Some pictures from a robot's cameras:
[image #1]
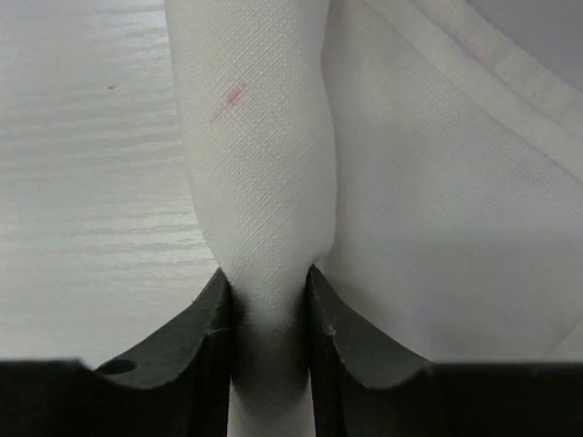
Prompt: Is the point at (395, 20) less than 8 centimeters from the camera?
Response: no

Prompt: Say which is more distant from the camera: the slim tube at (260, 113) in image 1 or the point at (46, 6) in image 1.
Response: the point at (46, 6) in image 1

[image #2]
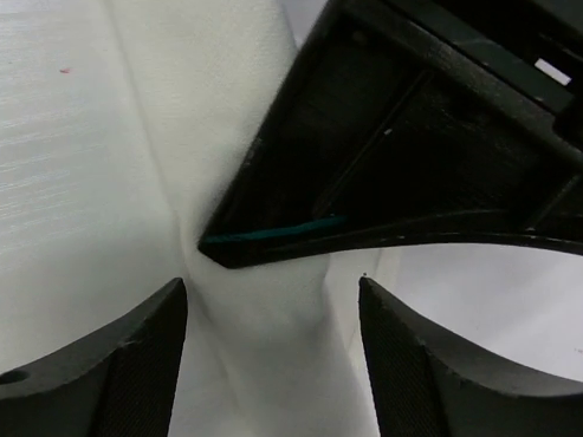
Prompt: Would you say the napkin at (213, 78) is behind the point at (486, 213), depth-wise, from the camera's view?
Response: yes

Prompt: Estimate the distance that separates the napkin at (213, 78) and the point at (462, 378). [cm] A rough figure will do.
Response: around 10 centimeters

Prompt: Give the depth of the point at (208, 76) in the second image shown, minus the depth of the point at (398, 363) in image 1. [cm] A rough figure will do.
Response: 5 centimeters

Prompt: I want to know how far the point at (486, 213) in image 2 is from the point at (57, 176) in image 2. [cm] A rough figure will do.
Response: around 11 centimeters

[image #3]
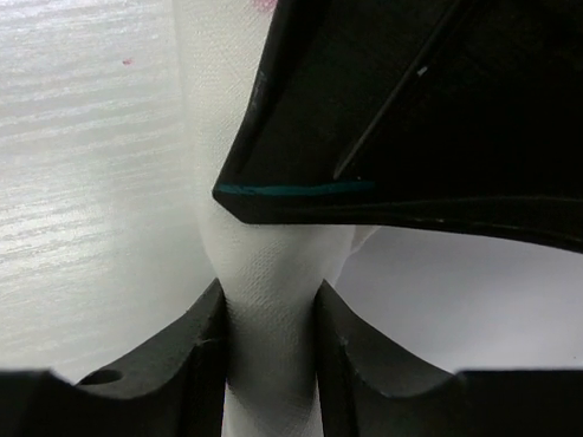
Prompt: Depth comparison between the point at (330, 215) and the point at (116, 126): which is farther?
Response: the point at (116, 126)

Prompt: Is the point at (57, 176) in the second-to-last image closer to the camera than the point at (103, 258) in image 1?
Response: yes

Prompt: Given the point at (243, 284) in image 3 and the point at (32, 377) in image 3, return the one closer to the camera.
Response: the point at (32, 377) in image 3

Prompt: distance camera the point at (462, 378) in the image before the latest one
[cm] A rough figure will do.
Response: around 7 centimeters

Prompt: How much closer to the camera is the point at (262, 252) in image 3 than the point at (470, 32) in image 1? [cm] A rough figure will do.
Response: 2 centimeters

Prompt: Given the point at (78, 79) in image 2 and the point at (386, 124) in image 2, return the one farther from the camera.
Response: the point at (78, 79) in image 2

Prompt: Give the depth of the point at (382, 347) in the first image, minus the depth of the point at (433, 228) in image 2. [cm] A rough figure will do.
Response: -2 centimeters

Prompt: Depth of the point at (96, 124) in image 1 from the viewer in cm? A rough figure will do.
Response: around 15 centimeters

